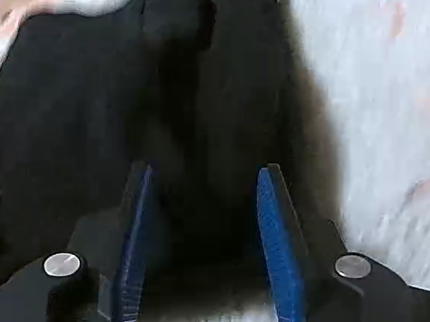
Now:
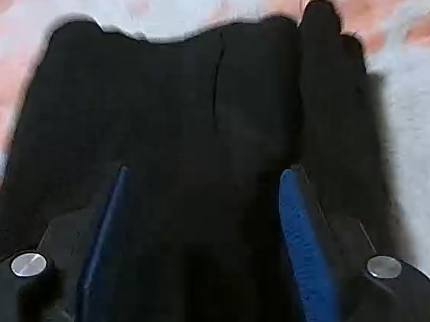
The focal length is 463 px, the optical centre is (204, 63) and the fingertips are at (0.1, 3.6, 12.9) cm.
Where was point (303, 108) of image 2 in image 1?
[216, 19]
